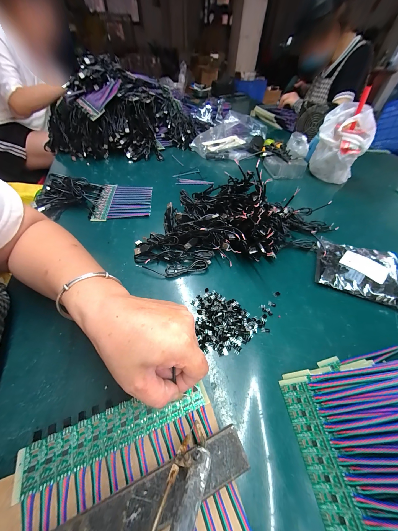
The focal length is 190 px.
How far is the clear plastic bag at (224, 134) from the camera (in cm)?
75.3
